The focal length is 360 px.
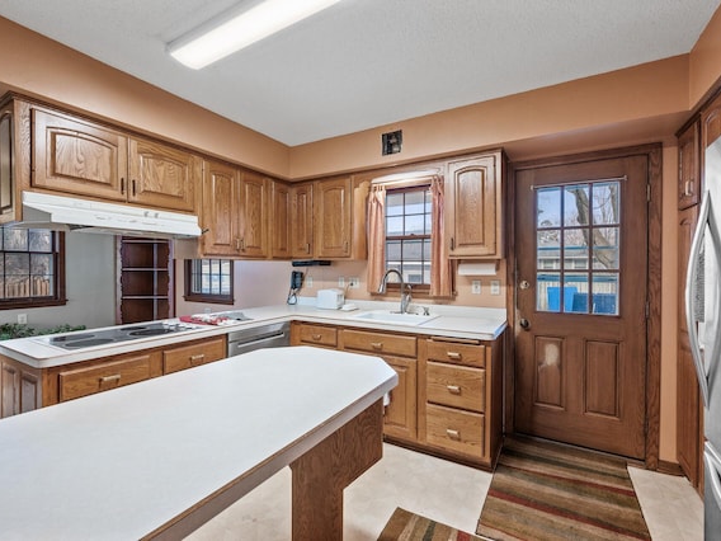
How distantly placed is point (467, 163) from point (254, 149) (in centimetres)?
184

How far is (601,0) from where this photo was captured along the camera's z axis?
159 cm

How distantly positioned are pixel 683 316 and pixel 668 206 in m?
0.72

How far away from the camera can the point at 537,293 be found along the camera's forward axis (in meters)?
2.70

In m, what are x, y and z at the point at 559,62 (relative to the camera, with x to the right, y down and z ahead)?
(1.16, -1.21, 2.05)

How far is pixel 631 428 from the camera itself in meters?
2.39

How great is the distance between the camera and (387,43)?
196cm

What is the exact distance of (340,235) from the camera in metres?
3.30

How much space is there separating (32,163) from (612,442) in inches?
156

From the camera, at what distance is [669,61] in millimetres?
1957

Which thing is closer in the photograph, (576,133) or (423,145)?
(576,133)

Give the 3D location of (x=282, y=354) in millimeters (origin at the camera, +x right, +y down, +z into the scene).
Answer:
(-335, 365, 1577)

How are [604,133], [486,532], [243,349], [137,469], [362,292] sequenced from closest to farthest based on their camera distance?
[137,469]
[486,532]
[604,133]
[243,349]
[362,292]

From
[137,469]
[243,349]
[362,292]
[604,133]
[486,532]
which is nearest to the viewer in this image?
[137,469]

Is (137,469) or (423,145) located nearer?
(137,469)

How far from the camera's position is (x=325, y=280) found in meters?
3.74

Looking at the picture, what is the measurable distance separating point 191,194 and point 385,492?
245 cm

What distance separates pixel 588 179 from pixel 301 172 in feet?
7.93

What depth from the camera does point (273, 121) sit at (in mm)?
3009

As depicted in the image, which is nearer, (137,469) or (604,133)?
(137,469)

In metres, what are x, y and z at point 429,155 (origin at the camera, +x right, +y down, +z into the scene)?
(0.54, -0.90, 2.79)

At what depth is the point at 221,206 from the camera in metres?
3.00

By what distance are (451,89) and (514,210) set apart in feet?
3.33
